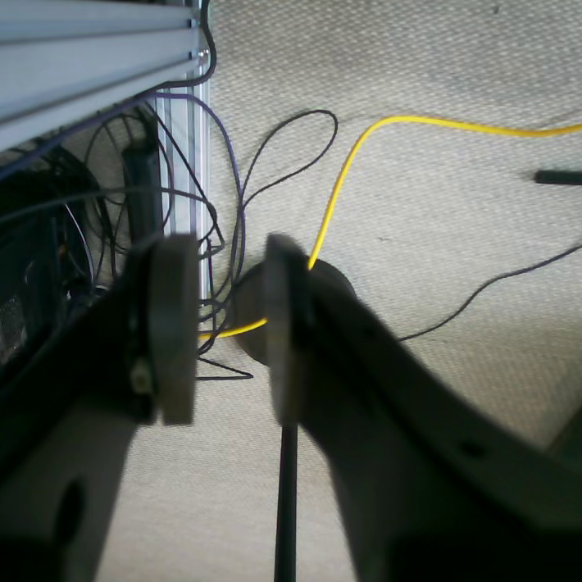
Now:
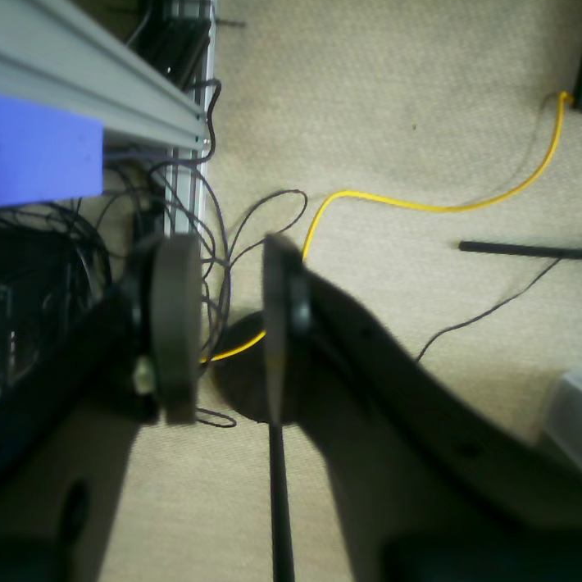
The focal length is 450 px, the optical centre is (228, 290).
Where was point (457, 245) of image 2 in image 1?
[533, 176]
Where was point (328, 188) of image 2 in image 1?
[366, 105]
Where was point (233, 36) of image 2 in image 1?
out of view
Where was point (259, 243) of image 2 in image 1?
[278, 178]
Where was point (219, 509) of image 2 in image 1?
[242, 439]
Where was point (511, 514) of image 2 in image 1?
on the gripper
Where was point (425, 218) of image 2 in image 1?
[493, 142]
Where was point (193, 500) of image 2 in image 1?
[215, 431]
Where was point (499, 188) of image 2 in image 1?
out of view
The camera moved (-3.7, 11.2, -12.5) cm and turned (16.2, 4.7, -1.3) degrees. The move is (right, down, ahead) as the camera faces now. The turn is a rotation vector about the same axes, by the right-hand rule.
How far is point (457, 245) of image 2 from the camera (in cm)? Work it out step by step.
Match in image 1: (533, 176)
Lens distortion: small
Corrected for the turn = (533, 176) rotated by (-16.2, -4.7, 1.3) degrees = (475, 314)
Parallax in y = 314 - 245 = 69 px
Pixels from centre = 314 - 290 = 24 px
Depth = (focal length * move down - pixels from centre * move ahead) / parallax = (450 * 11.2 - 24 * (-12.5)) / 69 = (5040 - (-300)) / 69 = 5340 / 69 = 77.4 cm
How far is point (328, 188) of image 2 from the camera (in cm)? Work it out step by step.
Match in image 1: (366, 105)
Lens distortion: small
Corrected for the turn = (366, 105) rotated by (-16.2, -4.7, 1.3) degrees = (321, 246)
Parallax in y = 246 - 188 = 58 px
Pixels from centre = 246 - 290 = -44 px
Depth = (focal length * move down - pixels from centre * move ahead) / parallax = (450 * 11.2 - (-44) * (-12.5)) / 58 = (5040 - 550) / 58 = 4490 / 58 = 77.4 cm
